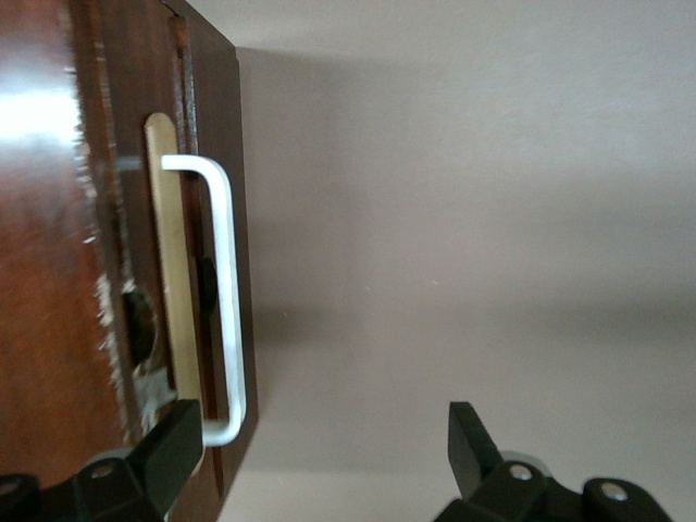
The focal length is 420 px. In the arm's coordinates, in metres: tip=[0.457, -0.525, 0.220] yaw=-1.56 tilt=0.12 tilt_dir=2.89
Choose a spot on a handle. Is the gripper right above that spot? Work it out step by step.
Handle: pixel (223, 283)
Where the gripper would land: (347, 282)
Error right in the image ≈ -0.060 m
Error up in the image ≈ 0.041 m
Image right, in the arm's axes = (cos(yaw), sin(yaw)) = (cos(-1.56), sin(-1.56)) = (0.011, -1.000)
Image up, in the arm's axes = (-sin(yaw), cos(yaw)) = (1.000, 0.011)
Move = error right × image right + error up × image up = -0.060 × (0.011, -1.000) + 0.041 × (1.000, 0.011) = (0.040, 0.060) m
New position = tip + move = (0.457, -0.525) + (0.040, 0.060) = (0.497, -0.465) m
Length of the move = √(0.040² + 0.060²) = 0.072 m
Lined up (within 0.02 m)? 0.072 ≥ 0.02, so no
